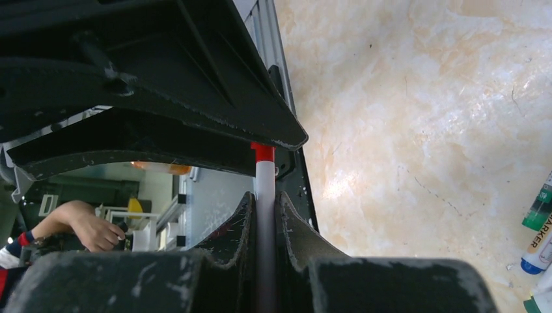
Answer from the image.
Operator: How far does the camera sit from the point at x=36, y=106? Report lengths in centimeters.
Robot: ~9.0 centimeters
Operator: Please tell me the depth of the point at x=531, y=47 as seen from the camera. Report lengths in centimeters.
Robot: ~19.2 centimeters
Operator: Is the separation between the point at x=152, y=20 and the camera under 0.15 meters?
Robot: yes
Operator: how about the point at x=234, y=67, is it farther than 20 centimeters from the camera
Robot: no
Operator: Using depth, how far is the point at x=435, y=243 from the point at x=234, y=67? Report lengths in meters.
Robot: ~0.210 meters
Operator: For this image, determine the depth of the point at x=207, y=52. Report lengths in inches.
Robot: ~4.6 inches
